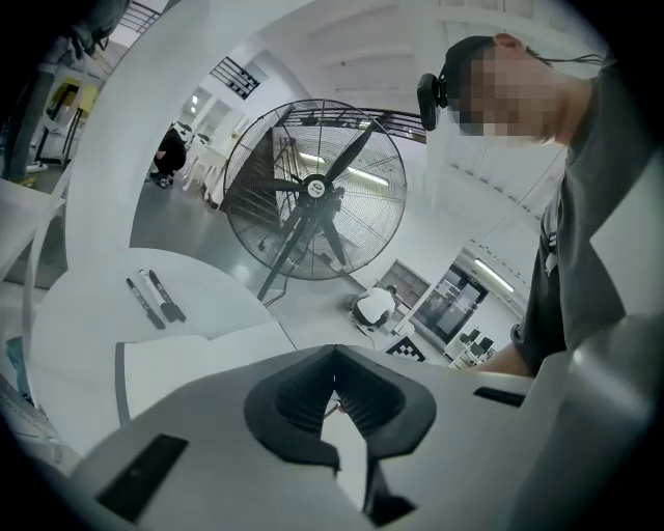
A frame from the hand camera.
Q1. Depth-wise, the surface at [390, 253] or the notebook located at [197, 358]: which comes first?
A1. notebook located at [197, 358]

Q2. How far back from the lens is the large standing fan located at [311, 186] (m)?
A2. 0.539

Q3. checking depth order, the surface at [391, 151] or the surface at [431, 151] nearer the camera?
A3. surface at [391, 151]

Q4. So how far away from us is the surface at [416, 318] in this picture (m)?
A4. 4.185

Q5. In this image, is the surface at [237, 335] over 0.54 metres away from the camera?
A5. no

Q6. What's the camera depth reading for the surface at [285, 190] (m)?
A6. 0.571

